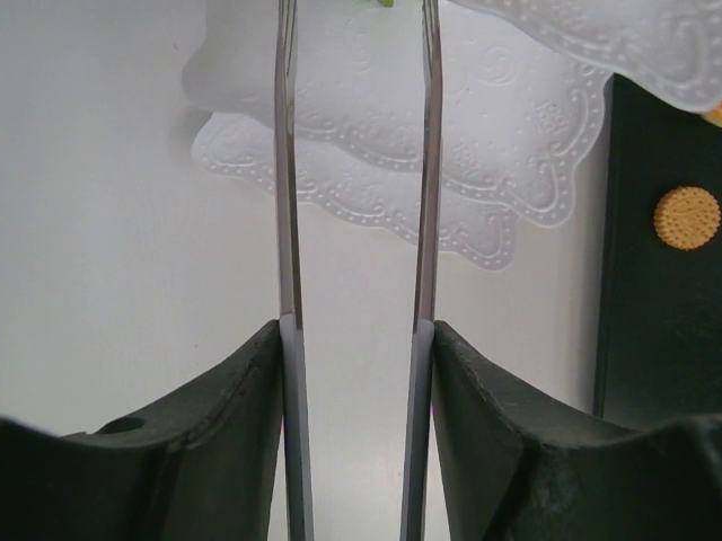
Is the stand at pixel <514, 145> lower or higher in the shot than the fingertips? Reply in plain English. The stand at pixel <514, 145> is higher in the shot.
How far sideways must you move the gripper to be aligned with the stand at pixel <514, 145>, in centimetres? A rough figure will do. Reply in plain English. Measured sideways from the fingers, the position of the stand at pixel <514, 145> is 8 cm right.
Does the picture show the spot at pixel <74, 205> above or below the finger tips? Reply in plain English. The spot at pixel <74, 205> appears above the finger tips in the picture.
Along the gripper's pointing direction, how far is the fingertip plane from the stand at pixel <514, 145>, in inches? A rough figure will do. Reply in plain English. Moving straight along its axis, the tool tip reaches the level of the stand at pixel <514, 145> after 5 in.
